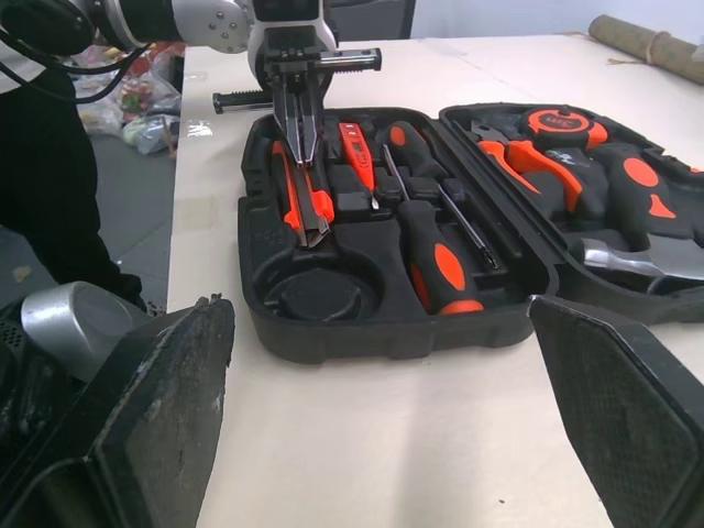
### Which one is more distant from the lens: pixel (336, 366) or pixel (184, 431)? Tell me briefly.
The farther one is pixel (336, 366).

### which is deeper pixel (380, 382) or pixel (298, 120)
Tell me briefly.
Pixel (298, 120) is farther.

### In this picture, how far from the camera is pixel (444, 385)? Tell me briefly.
Close to 178 mm.

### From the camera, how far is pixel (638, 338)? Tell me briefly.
Around 68 mm.

